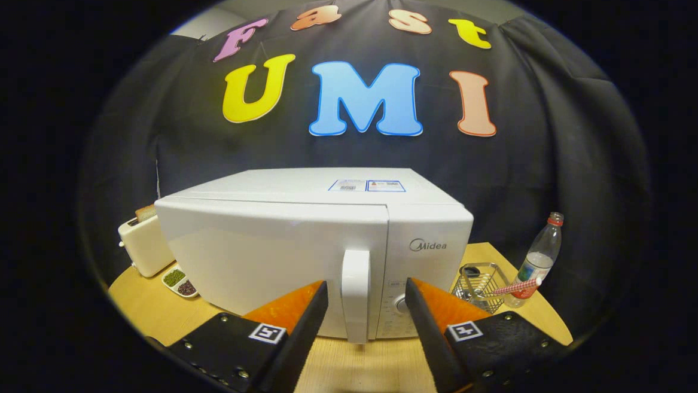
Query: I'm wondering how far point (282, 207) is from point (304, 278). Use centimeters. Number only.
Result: 6.8
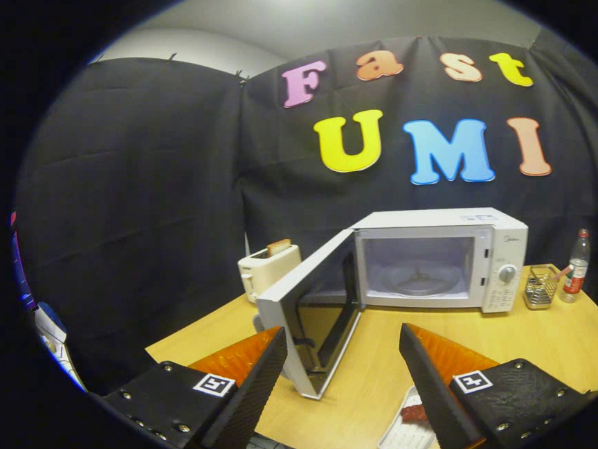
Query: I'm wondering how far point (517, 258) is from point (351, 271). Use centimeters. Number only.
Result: 34.4
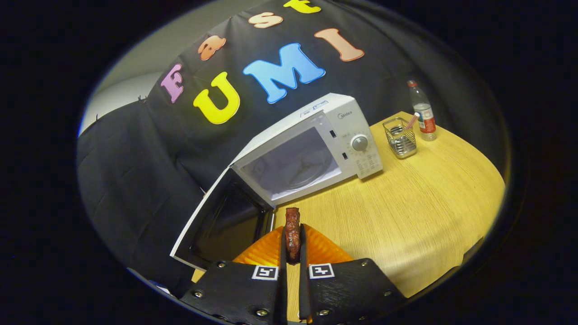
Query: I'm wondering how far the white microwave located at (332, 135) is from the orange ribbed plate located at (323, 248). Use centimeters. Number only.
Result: 27.4
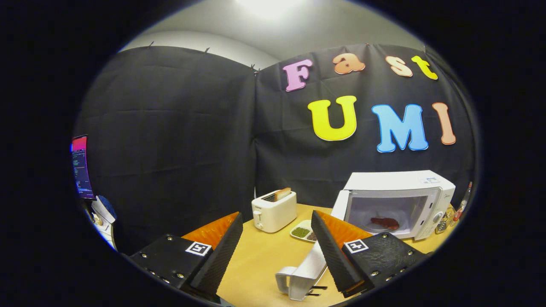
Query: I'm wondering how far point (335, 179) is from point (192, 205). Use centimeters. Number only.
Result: 83.1
